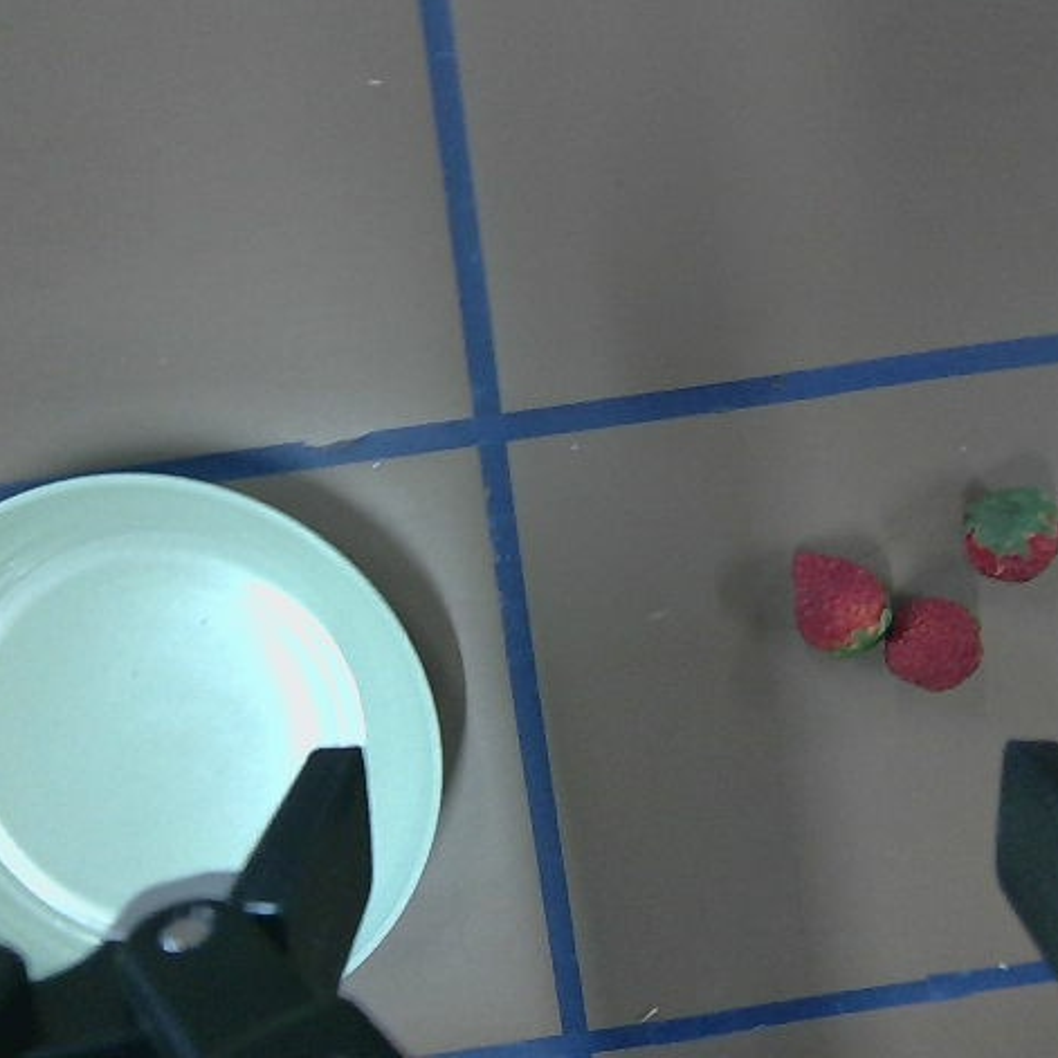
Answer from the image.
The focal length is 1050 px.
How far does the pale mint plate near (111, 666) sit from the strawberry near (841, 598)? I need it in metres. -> 0.230m
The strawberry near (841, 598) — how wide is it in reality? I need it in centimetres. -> 3.0cm
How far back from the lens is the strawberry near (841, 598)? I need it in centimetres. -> 33.9cm
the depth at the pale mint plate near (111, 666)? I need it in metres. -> 0.324m
